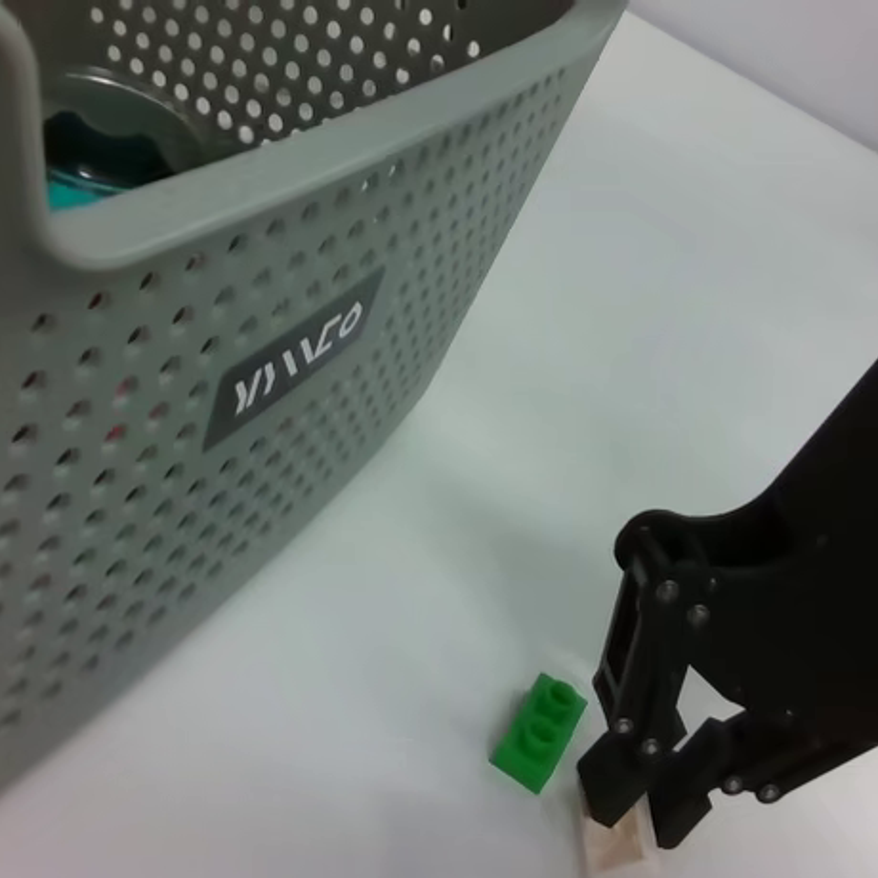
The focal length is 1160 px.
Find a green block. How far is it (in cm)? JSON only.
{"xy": [539, 730], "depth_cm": 30.7}
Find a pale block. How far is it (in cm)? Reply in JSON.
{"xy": [615, 852], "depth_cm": 29.4}
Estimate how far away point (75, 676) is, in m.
0.239
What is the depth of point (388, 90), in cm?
39.1
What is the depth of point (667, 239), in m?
0.565
